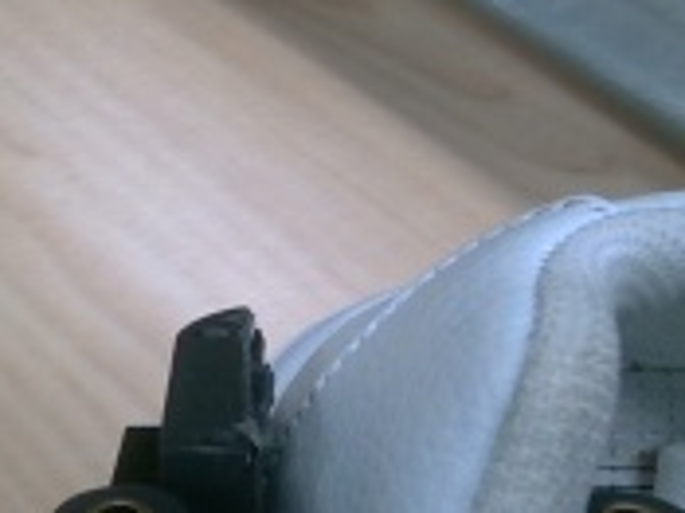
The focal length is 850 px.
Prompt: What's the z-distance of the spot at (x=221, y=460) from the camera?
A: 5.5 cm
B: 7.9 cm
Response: B: 7.9 cm

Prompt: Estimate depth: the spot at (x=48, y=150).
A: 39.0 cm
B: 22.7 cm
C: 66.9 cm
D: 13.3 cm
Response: B: 22.7 cm

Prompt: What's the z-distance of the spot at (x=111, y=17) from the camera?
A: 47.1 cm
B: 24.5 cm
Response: B: 24.5 cm

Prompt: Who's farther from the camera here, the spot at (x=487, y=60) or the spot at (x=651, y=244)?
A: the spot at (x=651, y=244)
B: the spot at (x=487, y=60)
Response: B: the spot at (x=487, y=60)

